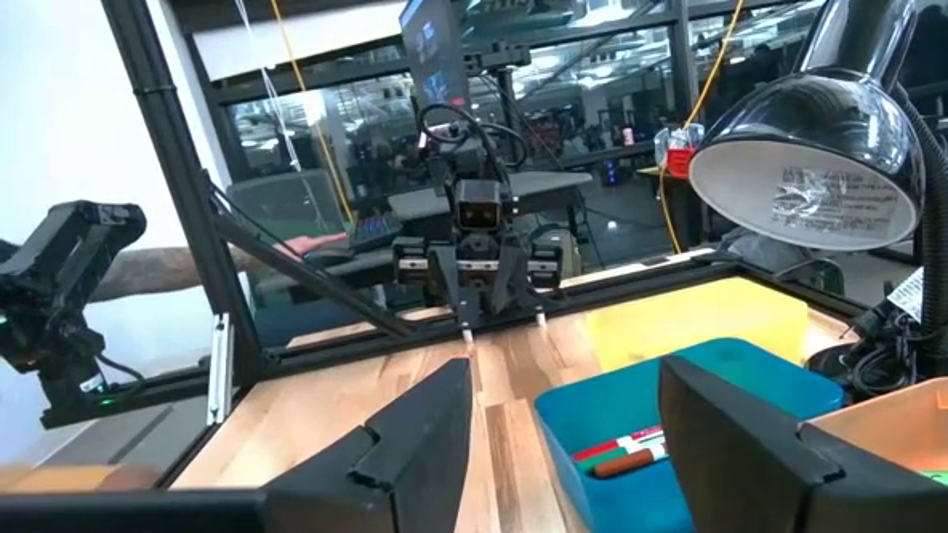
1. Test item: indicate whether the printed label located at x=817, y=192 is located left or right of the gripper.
Right.
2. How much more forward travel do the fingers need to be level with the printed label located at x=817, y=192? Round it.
0.22 m.
